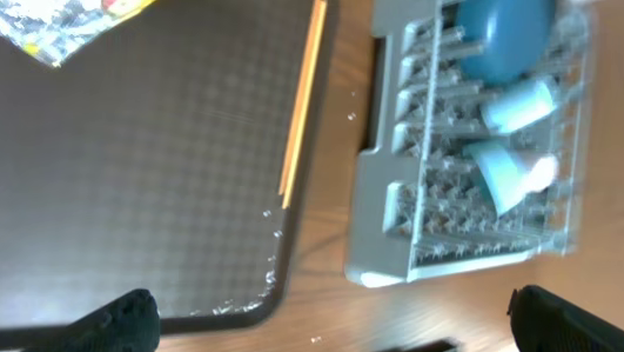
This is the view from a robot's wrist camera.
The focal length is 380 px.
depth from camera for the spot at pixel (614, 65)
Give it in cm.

70.3 cm.

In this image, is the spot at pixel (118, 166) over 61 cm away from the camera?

No.

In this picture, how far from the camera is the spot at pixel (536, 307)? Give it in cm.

8.3 cm.

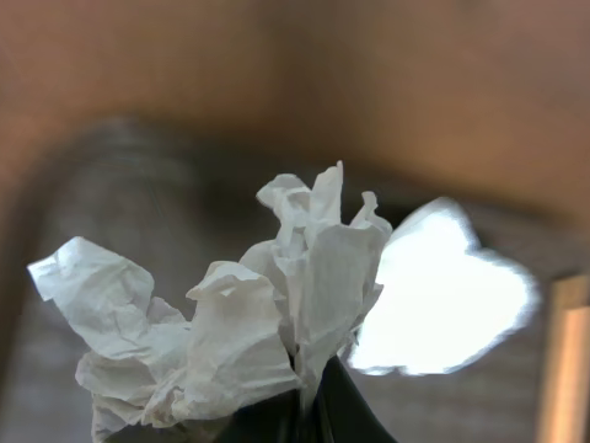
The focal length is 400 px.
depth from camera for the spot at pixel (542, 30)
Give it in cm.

22.5 cm.

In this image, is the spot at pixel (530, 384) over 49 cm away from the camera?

No.

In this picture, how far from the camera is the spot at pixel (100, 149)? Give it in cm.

17.3 cm.

